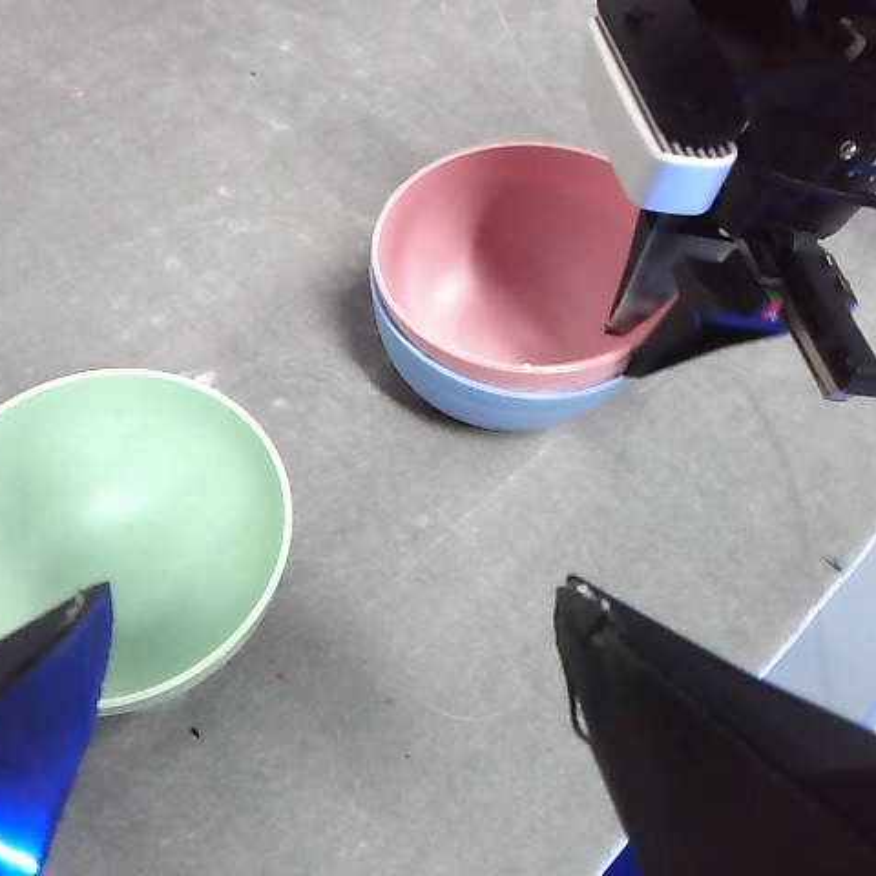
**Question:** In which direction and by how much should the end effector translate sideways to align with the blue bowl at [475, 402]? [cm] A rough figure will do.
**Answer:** Right by 7 cm

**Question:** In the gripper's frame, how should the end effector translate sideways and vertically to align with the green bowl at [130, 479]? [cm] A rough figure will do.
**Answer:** Left by 10 cm, down by 9 cm

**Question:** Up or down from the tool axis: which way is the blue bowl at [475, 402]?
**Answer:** Down

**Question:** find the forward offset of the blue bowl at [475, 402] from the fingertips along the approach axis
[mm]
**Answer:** 260 mm

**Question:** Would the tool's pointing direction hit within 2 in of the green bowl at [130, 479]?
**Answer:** No

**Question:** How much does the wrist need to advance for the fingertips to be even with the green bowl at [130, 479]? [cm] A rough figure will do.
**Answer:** 25 cm

